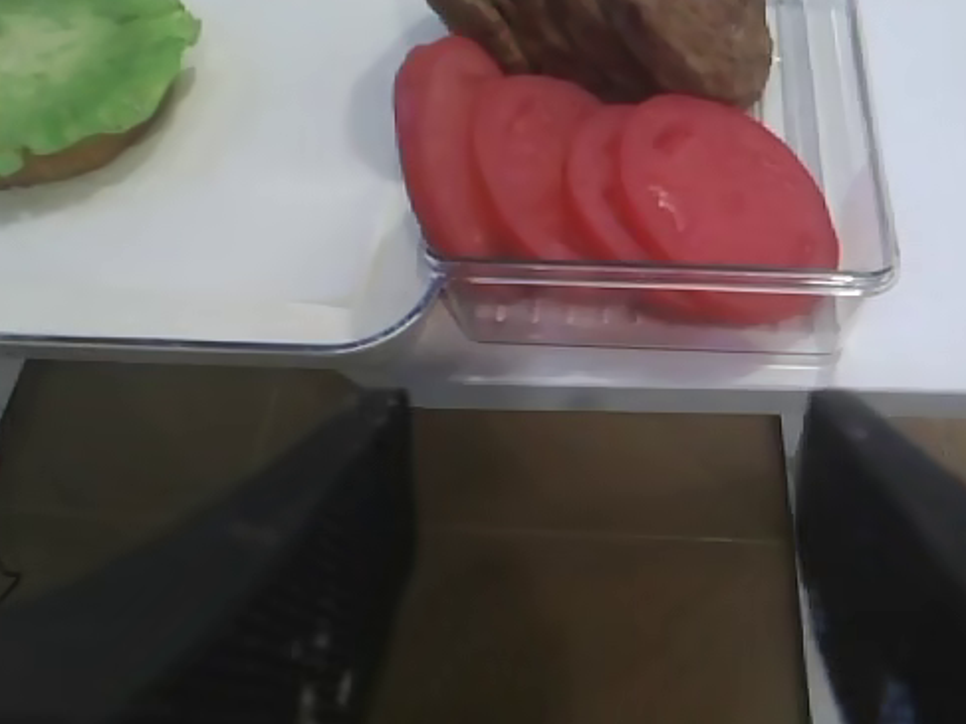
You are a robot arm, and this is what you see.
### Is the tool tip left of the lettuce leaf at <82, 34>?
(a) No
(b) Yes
a

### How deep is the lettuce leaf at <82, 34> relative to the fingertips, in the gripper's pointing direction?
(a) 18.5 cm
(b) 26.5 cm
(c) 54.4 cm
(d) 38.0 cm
b

